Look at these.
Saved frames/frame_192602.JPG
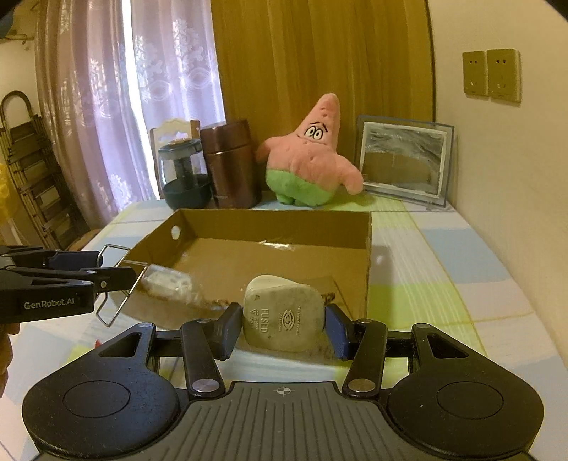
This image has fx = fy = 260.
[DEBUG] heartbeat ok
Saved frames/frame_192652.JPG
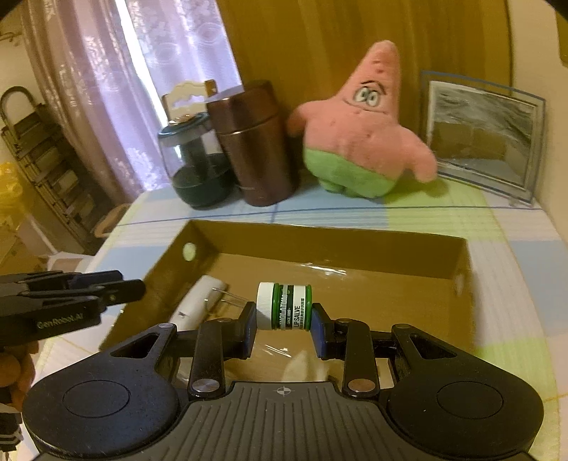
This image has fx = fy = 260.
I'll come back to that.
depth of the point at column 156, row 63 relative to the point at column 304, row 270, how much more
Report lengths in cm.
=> about 72.0 centimeters
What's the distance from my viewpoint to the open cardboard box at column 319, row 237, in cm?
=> about 28.3 centimeters
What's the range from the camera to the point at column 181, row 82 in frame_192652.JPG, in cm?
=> about 112.2 centimeters
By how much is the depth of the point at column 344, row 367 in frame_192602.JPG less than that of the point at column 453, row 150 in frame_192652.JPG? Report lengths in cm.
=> 10.9 centimeters
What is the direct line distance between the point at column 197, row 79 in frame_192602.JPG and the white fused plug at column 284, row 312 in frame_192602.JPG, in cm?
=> about 151.3 centimeters
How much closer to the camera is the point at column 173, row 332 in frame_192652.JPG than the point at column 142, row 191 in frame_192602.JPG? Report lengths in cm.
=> 148.7 centimeters
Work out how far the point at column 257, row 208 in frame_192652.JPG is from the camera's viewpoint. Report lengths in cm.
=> about 44.0 centimeters
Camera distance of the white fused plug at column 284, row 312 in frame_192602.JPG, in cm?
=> about 13.2 centimeters
